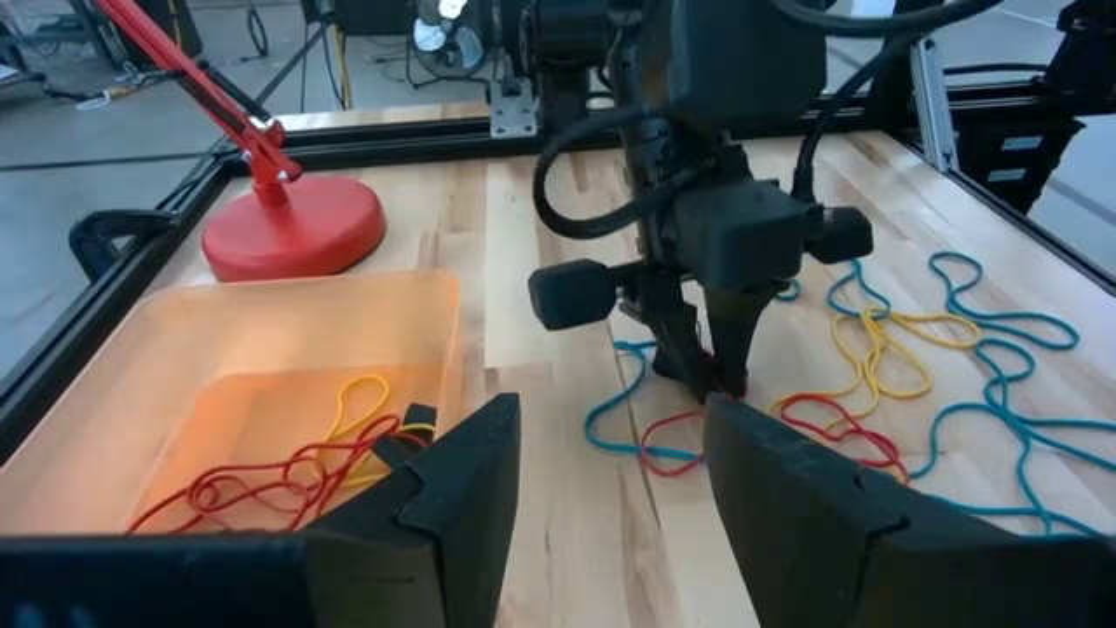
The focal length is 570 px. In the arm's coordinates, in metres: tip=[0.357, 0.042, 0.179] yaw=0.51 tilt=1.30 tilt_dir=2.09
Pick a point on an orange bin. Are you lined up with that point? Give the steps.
Orange bin: pixel (206, 386)
Going straight down, the gripper lands: below the image
Offset right in the image ≈ -0.246 m
Offset up in the image ≈ 0.188 m
Image right, in the arm's axes = (cos(yaw), sin(yaw)) = (cos(0.51), sin(0.51)) = (0.873, 0.488)
Image up, in the arm's axes = (-sin(yaw), cos(yaw)) = (-0.488, 0.873)
Move = offset right × image right + offset up × image up = -0.246 × (0.873, 0.488) + 0.188 × (-0.488, 0.873) = (-0.307, 0.044) m
Target = tip + move = (0.357, 0.042) + (-0.307, 0.044) = (0.050, 0.086) m
Distance to move = √((-0.307)² + 0.044²) = 0.310 m
Lined up (within 0.02 m)? 0.310 ≥ 0.02, so no
